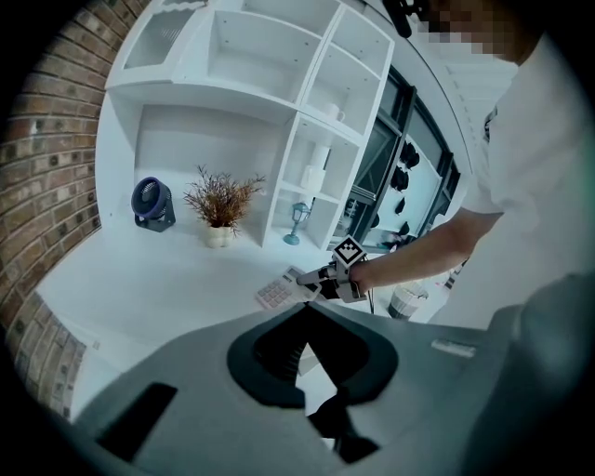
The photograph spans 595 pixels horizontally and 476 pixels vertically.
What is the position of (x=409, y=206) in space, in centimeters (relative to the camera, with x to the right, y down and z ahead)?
(169.6, -47.3, 182.2)

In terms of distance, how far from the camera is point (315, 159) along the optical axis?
0.74 meters

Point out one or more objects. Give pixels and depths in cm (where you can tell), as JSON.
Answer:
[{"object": "calculator", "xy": [275, 291], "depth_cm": 35.2}, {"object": "small blue fan", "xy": [152, 202]}]

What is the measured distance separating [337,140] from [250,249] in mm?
557

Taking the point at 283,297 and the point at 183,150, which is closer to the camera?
the point at 283,297

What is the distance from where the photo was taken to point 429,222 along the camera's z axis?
2135 mm

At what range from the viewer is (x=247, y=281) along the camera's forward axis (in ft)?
1.22

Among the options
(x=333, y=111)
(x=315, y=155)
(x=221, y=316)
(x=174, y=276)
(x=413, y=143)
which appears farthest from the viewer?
(x=413, y=143)

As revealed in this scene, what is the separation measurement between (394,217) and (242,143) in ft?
6.72

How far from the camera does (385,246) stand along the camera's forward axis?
6.672ft

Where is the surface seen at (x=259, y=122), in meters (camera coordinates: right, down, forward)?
(-0.185, -0.535, 0.530)

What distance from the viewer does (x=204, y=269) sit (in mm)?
353

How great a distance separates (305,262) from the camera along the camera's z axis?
1.773 feet

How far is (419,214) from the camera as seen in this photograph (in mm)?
2049

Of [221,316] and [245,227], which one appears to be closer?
[221,316]

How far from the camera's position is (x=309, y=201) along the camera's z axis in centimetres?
77.7

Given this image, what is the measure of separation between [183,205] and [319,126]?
28.61 inches

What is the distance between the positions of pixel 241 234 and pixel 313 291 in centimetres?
39.2
